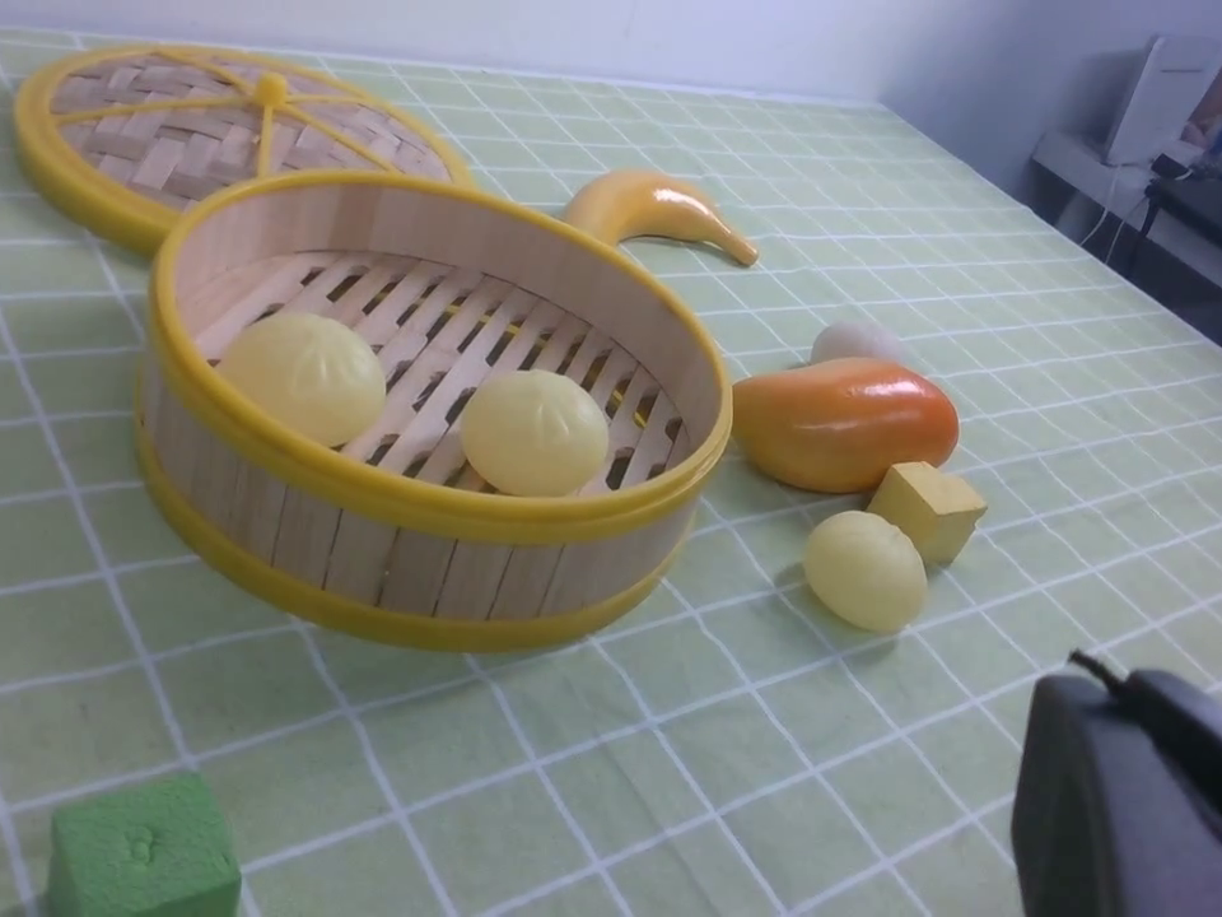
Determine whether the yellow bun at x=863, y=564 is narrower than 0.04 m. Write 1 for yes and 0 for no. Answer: 0
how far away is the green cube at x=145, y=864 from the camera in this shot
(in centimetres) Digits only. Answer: 27.0
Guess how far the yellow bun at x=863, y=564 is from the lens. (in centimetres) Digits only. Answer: 47.3
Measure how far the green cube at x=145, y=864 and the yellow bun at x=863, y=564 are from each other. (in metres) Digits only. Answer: 0.293
